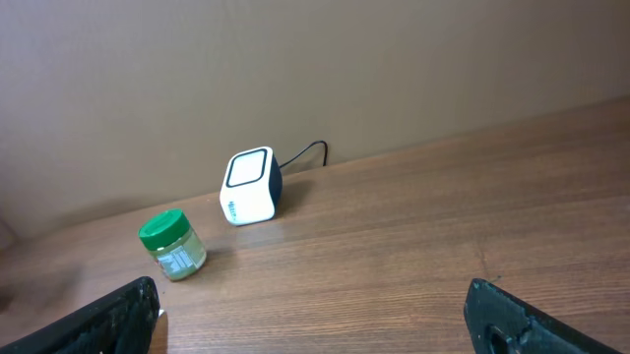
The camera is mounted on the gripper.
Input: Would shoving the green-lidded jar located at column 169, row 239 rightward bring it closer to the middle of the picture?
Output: yes
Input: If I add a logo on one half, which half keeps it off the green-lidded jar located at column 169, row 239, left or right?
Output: right
